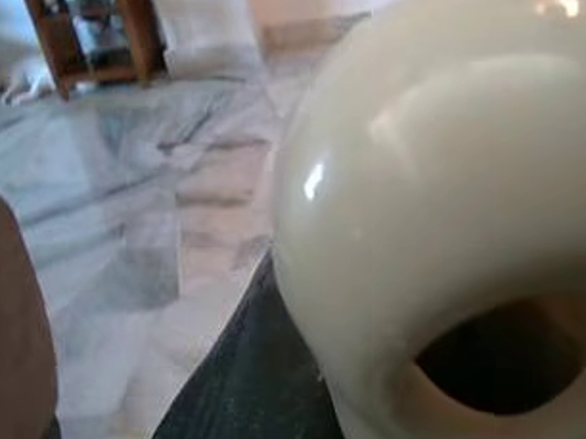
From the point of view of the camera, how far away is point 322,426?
0.203 ft

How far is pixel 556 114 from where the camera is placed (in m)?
0.051

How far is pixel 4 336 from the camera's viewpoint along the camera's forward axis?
1.017 meters

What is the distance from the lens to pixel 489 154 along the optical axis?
52 millimetres

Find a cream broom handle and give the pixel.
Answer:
(508, 330)

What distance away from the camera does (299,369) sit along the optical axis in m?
0.065

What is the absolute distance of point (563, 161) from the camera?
0.168 feet
